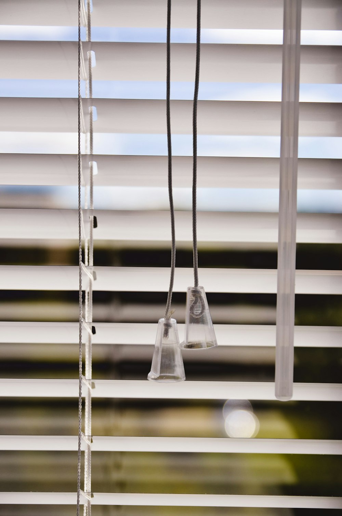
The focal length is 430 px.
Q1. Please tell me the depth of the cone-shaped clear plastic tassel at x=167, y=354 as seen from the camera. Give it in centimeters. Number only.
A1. 19.1

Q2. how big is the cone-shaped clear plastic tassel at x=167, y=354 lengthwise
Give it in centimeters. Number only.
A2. 2.7

